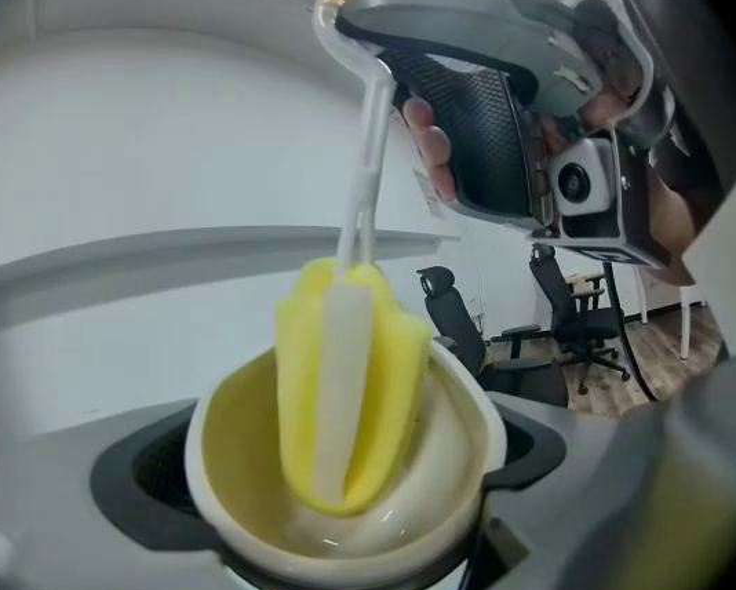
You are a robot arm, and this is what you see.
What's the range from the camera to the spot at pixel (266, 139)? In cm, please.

About 92 cm.

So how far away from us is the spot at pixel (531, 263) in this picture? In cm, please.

About 172 cm.

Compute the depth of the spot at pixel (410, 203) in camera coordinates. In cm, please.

About 193 cm.

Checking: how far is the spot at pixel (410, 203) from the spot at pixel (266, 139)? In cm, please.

About 140 cm.

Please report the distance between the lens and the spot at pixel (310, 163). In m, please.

About 1.12 m.

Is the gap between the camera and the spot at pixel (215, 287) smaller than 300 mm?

No.

